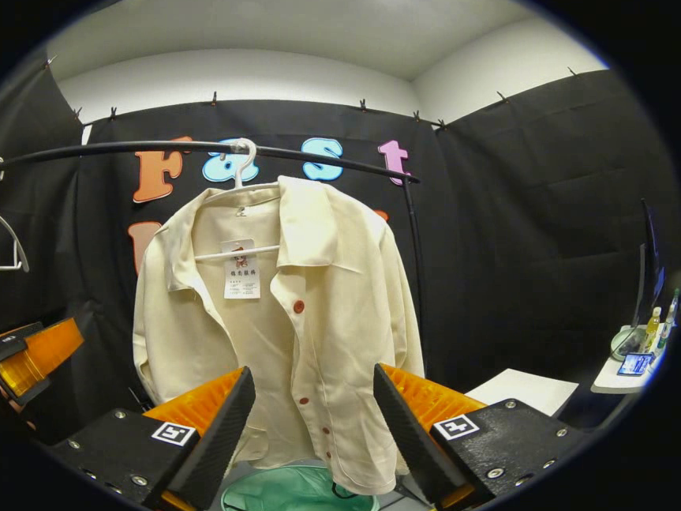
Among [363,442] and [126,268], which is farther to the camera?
[126,268]

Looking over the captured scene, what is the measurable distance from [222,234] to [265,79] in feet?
5.511

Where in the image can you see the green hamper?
(297, 501)

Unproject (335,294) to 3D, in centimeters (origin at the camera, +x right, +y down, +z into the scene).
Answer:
(-0.6, 5.8, 32.9)

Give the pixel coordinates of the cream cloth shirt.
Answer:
[289, 319]

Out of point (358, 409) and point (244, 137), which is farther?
point (244, 137)

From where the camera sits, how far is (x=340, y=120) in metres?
1.137

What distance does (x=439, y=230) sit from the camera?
1.373 meters

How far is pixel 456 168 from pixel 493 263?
68.5cm

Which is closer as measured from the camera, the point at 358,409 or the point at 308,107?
the point at 358,409

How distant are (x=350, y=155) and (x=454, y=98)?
1300 mm

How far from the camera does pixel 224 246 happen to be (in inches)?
14.42

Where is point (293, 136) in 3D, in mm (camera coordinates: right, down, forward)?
(-202, -637, 1054)

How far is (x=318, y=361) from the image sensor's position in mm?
336

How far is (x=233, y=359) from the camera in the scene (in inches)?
13.30

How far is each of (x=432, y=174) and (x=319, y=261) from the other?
1321 mm

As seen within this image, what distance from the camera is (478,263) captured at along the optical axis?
4.453ft

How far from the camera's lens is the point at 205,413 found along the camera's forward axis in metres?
0.082

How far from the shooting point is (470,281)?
55.26 inches
